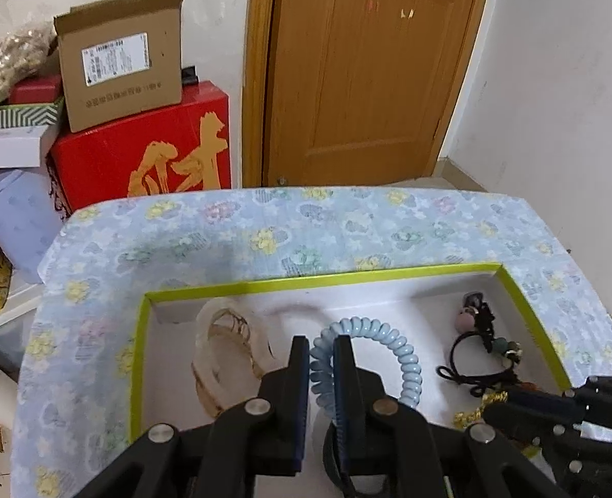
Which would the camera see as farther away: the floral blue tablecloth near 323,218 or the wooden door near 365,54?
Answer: the wooden door
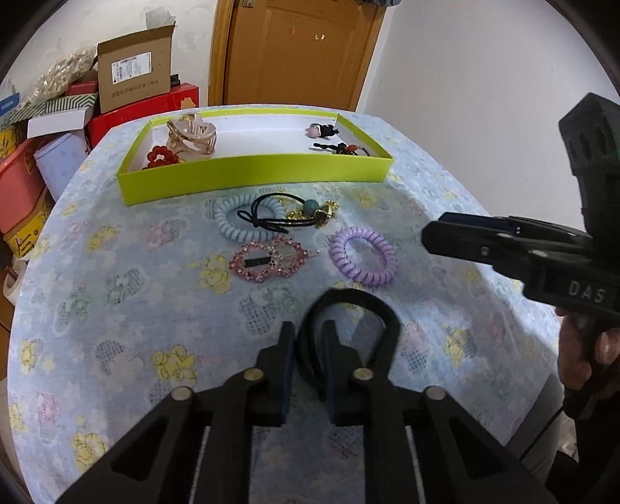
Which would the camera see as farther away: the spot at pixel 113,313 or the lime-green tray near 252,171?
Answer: the lime-green tray near 252,171
